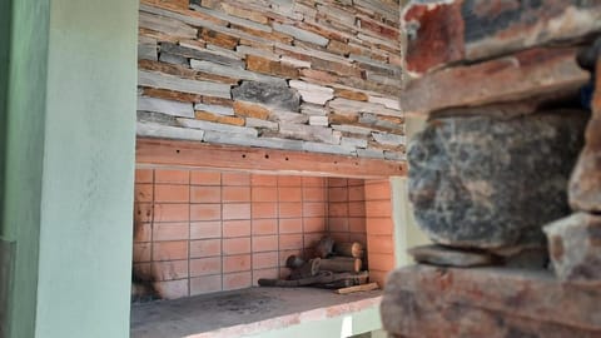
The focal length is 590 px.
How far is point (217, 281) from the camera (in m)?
3.044
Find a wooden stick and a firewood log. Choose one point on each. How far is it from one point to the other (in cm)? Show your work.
Wooden stick: pixel (358, 288), depth ≈ 298.3 cm
Firewood log: pixel (341, 264), depth ≈ 319.0 cm
Difference across the image ≈ 11.5 cm
Depth difference = 319.0 - 298.3 = 20.7 cm
Straight-line distance = sqrt(difference across the image^2 + depth difference^2) = sqrt(11.5^2 + 20.7^2) = 23.7 cm
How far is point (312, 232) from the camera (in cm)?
346.8
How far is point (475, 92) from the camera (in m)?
1.179
